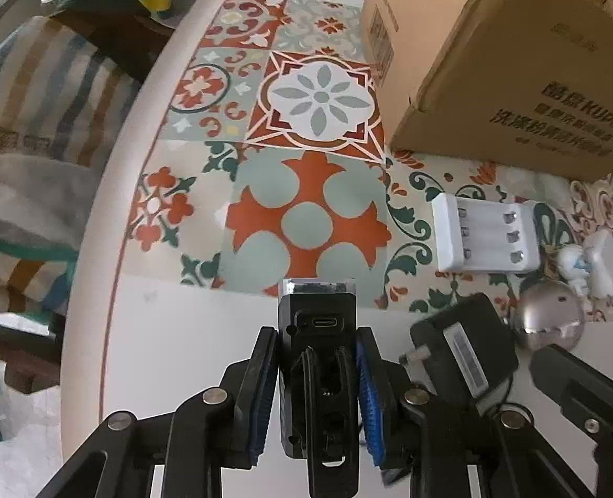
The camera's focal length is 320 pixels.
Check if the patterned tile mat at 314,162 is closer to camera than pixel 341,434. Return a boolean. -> False
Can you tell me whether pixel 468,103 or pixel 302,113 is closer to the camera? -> pixel 468,103
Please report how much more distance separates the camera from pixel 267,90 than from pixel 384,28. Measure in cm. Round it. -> 4
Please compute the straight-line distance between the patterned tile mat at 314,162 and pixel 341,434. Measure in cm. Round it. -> 15
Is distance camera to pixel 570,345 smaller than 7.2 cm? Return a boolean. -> False
